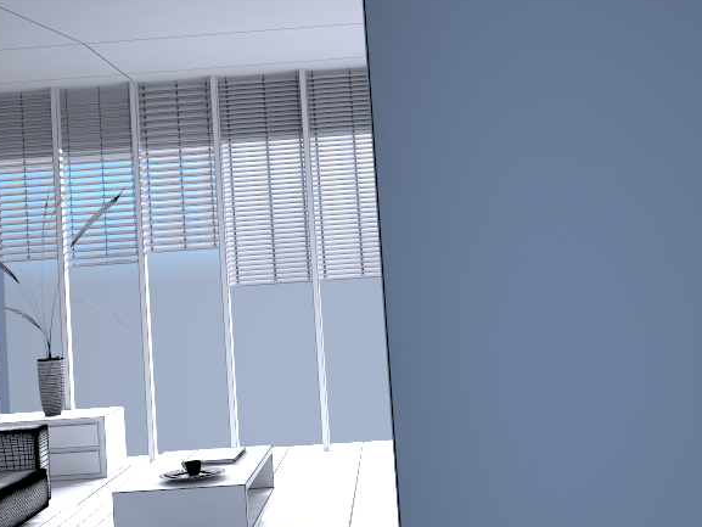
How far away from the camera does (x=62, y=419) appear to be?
26.4 ft

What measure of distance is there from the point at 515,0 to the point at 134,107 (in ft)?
21.8

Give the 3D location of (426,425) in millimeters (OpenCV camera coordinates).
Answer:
(163, 348, 2340)

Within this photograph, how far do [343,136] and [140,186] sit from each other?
169cm

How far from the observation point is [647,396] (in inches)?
91.5

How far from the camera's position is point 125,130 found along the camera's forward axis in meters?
8.73

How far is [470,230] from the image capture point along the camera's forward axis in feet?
7.68

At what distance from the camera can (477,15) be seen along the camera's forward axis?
7.70 feet

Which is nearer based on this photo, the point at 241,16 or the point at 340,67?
the point at 241,16

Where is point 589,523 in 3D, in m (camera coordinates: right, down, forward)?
(0.51, 0.55, 2.33)

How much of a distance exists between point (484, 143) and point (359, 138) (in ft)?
20.9

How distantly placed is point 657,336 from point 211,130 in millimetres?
6751

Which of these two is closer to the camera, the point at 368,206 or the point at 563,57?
the point at 563,57

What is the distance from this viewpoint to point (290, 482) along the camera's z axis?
7327 mm

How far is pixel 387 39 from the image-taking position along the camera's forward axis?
92.6 inches

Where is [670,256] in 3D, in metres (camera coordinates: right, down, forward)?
(0.69, -0.02, 2.33)

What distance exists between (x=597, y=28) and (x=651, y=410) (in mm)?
838

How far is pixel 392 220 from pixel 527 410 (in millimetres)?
502

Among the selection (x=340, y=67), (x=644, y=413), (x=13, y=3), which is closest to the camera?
(x=644, y=413)

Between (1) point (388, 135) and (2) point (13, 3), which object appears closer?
(1) point (388, 135)

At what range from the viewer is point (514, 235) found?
234cm

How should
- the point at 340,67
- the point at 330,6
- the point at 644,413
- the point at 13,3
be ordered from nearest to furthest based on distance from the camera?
the point at 644,413 → the point at 13,3 → the point at 330,6 → the point at 340,67

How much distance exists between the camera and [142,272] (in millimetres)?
8606
